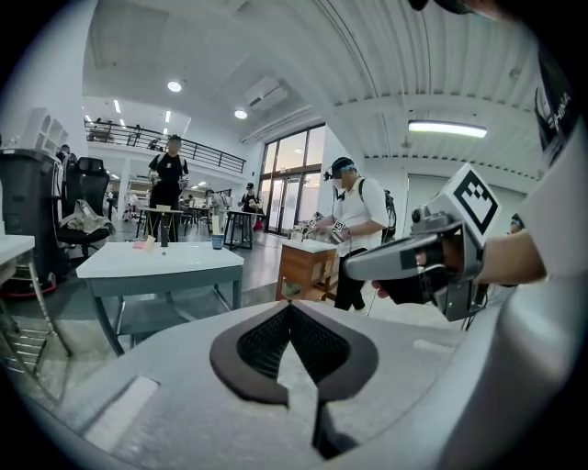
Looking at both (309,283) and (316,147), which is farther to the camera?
(316,147)

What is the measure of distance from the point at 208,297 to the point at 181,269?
18.84 inches

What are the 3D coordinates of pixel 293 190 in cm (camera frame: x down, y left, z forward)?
(-165.2, -2.7, 521.3)

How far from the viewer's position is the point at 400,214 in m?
2.790

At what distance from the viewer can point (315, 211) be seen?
13.781ft

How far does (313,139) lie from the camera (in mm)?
4666

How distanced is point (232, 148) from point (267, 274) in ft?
23.262

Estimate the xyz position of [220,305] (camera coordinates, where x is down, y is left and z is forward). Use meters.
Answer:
(0.468, 0.465, 0.781)

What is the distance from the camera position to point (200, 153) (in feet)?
16.787

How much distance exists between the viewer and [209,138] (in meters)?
5.193

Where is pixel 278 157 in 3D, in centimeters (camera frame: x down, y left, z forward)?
(-341.9, 62.9, 577.5)

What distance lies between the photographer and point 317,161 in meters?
4.580

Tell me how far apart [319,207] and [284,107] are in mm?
4444

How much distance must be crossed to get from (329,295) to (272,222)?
4448 mm

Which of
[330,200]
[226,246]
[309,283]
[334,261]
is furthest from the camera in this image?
[330,200]

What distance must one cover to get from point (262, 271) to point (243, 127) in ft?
23.744

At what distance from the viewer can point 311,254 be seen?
1.270m

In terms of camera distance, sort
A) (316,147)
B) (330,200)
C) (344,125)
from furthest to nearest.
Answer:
(316,147), (330,200), (344,125)

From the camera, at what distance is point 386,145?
237.8 cm

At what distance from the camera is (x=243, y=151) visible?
6579 millimetres

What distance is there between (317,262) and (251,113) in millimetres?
6797

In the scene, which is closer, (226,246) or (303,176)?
(226,246)

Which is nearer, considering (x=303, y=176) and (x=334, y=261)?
(x=334, y=261)
